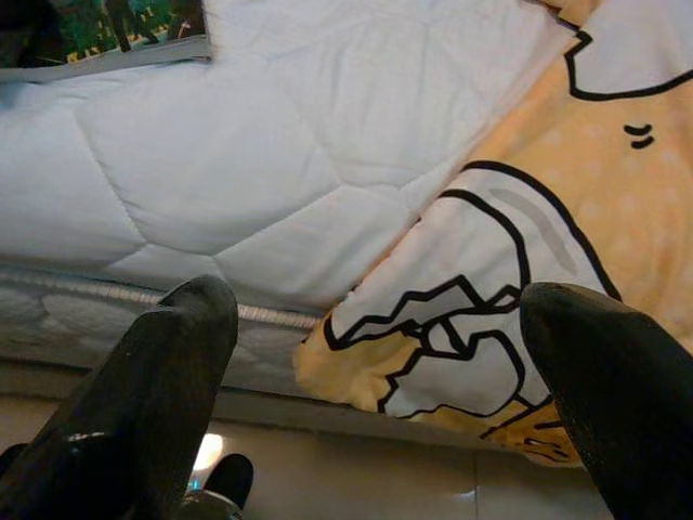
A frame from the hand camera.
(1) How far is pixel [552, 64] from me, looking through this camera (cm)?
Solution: Approximately 30 centimetres.
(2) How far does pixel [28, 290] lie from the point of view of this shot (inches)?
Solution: Approximately 12 inches.
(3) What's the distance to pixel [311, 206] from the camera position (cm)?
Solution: Approximately 27 centimetres.
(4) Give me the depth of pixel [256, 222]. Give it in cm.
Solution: Approximately 26 centimetres.
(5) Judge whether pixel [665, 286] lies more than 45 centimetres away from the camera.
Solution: Nope.
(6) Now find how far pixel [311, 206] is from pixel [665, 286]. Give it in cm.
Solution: Approximately 23 centimetres.
